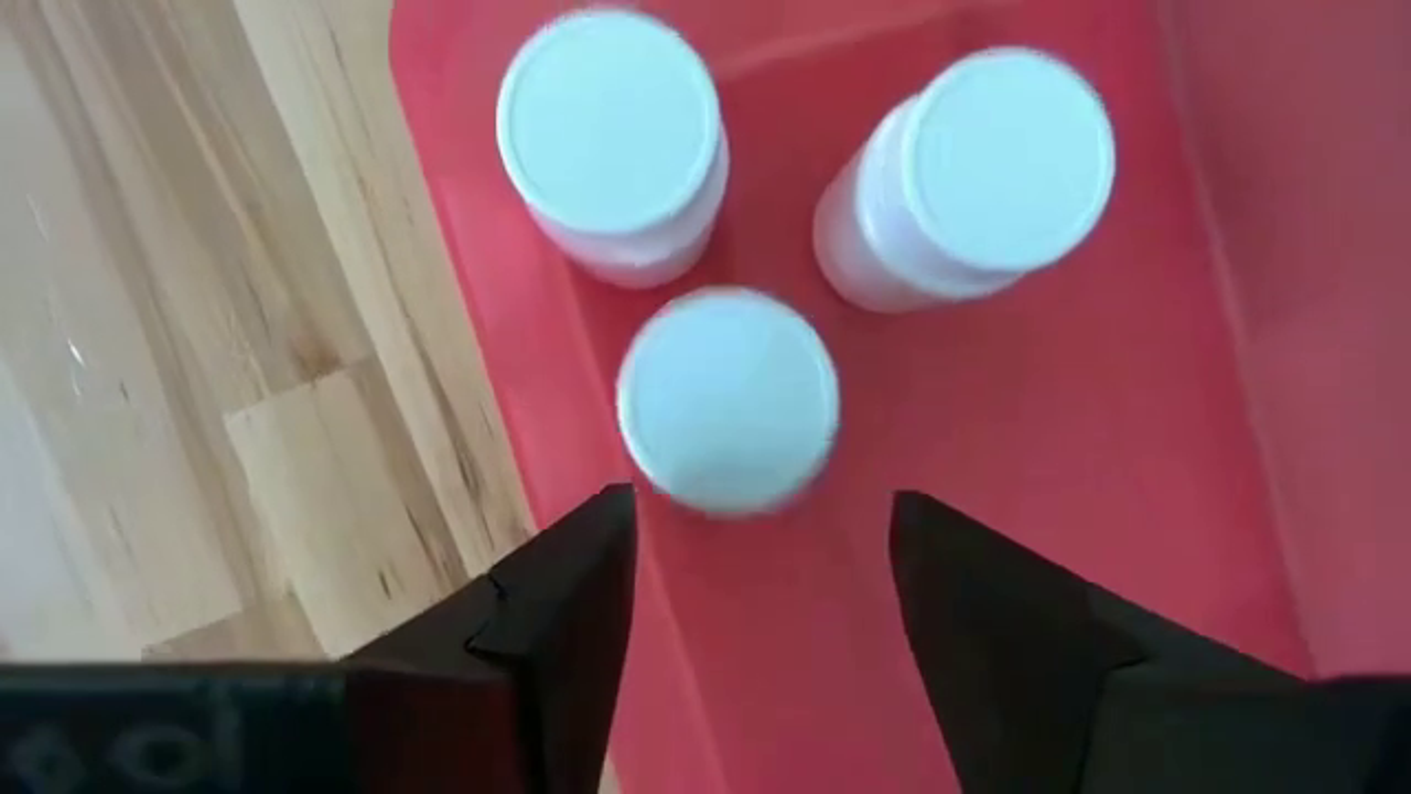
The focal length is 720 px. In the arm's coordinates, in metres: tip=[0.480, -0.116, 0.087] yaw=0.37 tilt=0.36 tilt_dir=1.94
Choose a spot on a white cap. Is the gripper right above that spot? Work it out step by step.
White cap: at (728, 378)
Spot straight below the gripper: (774, 523)
Gap right in the image ≈ -0.007 m
Gap up in the image ≈ 0.022 m
Image right, in the arm's axes = (cos(yaw), sin(yaw)) = (cos(0.37), sin(0.37)) = (0.932, 0.362)
Image up, in the arm's axes = (-sin(yaw), cos(yaw)) = (-0.362, 0.932)
Move = gap right · image right + gap up · image up = -0.007 · (0.932, 0.362) + 0.022 · (-0.362, 0.932) = (-0.014, 0.018) m
Goal = tip + move = (0.480, -0.116) + (-0.014, 0.018) = (0.466, -0.098) m
Length of the move = √((-0.014)² + 0.018²) = 0.023 m
Lined up (within 0.02 m)? 0.023 ≥ 0.02, so no
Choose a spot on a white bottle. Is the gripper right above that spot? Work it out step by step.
White bottle: at (609, 133)
Spot straight below the gripper: (774, 523)
Gap right in the image ≈ -0.026 m
Gap up in the image ≈ 0.061 m
Image right, in the arm's axes = (cos(yaw), sin(yaw)) = (cos(0.37), sin(0.37)) = (0.932, 0.362)
Image up, in the arm's axes = (-sin(yaw), cos(yaw)) = (-0.362, 0.932)
Move = gap right · image right + gap up · image up = -0.026 · (0.932, 0.362) + 0.061 · (-0.362, 0.932) = (-0.046, 0.047) m
Goal = tip + move = (0.480, -0.116) + (-0.046, 0.047) = (0.434, -0.069) m
Length of the move = √((-0.046)² + 0.047²) = 0.066 m
Lined up (within 0.02 m)? 0.066 ≥ 0.02, so no
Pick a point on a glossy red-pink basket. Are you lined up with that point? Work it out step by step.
Glossy red-pink basket: at (1143, 409)
Spot straight below the gripper: (774, 523)
Gap right in the image ≈ 0.107 m
Gap up in the image ≈ 0.018 m
Image right, in the arm's axes = (cos(yaw), sin(yaw)) = (cos(0.37), sin(0.37)) = (0.932, 0.362)
Image up, in the arm's axes = (-sin(yaw), cos(yaw)) = (-0.362, 0.932)
Move = gap right · image right + gap up · image up = 0.107 · (0.932, 0.362) + 0.018 · (-0.362, 0.932) = (0.093, 0.056) m
Goal = tip + move = (0.480, -0.116) + (0.093, 0.056) = (0.573, -0.060) m
Length of the move = √(0.093² + 0.056²) = 0.109 m
Lined up (within 0.02 m)? 0.109 ≥ 0.02, so no
